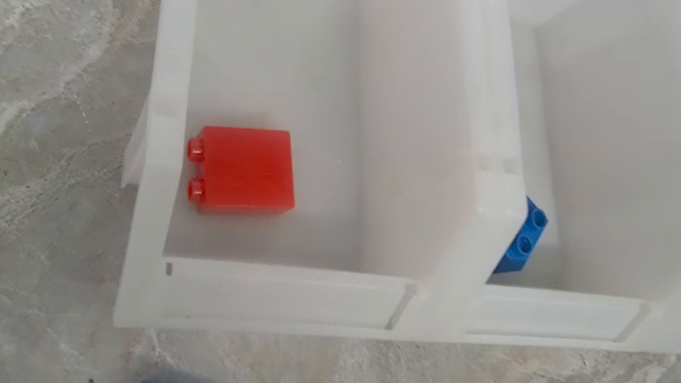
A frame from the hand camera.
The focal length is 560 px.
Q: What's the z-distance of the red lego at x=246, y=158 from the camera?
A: 225 mm
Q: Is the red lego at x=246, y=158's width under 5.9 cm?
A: yep
